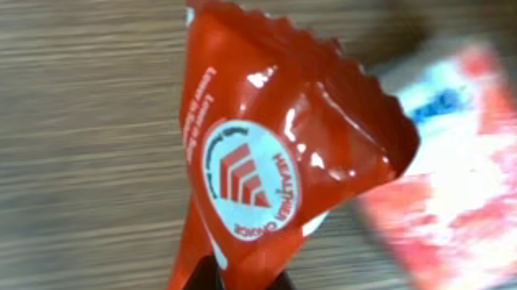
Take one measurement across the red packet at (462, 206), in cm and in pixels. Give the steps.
Actual size: about 7.6 cm
Edges: (396, 64), (499, 283)
Size in the image = sqrt((499 - 396)^2 + (283 - 64)^2) = 242 px
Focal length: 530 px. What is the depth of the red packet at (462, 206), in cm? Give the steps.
Distance = focal length * actual size / size in the image = 530 * 7.6 / 242 = 16.6 cm
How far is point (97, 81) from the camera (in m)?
0.16
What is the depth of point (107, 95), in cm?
16.1
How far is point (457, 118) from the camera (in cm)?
14.9
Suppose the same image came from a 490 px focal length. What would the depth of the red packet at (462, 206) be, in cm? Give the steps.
Distance = focal length * actual size / size in the image = 490 * 7.6 / 242 = 15.4 cm
